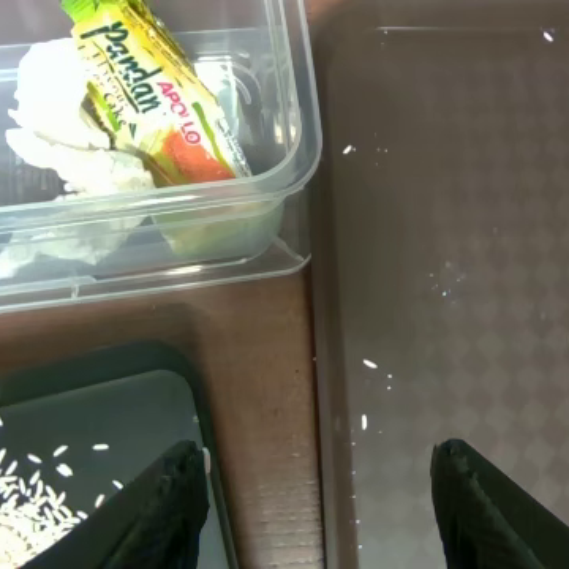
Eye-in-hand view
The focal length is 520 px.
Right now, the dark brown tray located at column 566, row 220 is 23.5 centimeters from the gripper tips.
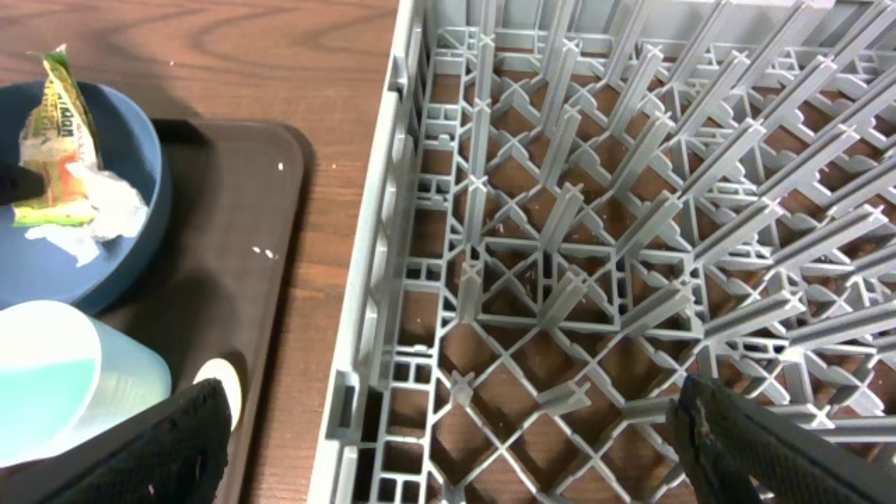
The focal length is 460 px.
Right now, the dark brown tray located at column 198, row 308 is 28.0 centimeters from the gripper tips.
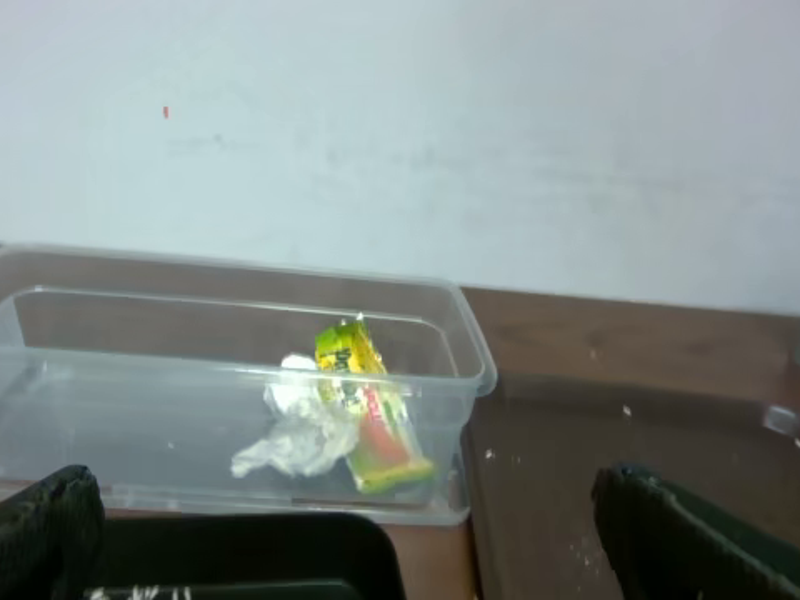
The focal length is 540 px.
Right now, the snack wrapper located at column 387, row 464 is 22.7 centimeters from the gripper tips.
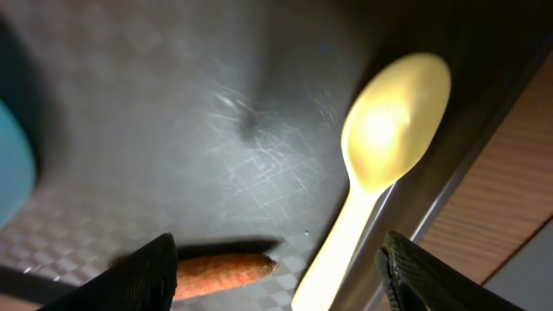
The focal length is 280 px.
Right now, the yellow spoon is 6.7 centimeters from the gripper tips.
